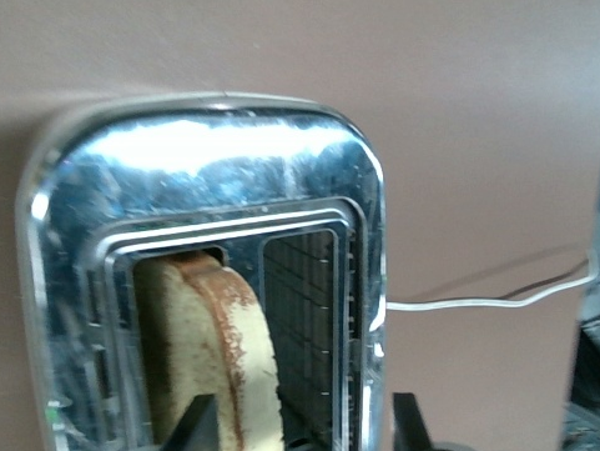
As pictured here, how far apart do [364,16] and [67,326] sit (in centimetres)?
34.0

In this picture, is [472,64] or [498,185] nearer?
[472,64]

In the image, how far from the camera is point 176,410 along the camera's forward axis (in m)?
0.203

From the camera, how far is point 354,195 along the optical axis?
21.7 cm

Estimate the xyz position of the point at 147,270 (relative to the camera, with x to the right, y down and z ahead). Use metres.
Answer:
(-0.059, 0.018, 0.193)

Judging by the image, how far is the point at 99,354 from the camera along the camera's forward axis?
0.180 meters

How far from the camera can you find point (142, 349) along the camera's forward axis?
0.199 metres

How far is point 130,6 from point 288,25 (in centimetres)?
11.5

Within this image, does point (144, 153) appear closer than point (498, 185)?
Yes

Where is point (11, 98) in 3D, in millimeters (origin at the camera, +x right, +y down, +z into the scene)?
(-174, -77, 306)

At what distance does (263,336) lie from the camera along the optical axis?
17.4cm

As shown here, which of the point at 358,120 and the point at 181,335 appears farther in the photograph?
the point at 358,120

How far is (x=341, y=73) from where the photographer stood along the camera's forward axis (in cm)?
40.5

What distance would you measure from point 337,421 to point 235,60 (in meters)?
0.260

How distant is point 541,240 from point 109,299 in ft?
1.794

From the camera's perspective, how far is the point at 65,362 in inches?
6.95

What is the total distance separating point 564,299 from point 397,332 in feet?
0.960

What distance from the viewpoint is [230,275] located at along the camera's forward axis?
0.187m

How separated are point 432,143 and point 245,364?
1.174ft

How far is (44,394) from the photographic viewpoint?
0.181m

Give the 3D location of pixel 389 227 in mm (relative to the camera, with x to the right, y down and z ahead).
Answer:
(88, 3, 465)

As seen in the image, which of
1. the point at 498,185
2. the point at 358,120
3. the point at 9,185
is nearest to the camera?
the point at 9,185

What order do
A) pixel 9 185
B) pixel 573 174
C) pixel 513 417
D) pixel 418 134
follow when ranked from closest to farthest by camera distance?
pixel 9 185, pixel 418 134, pixel 573 174, pixel 513 417
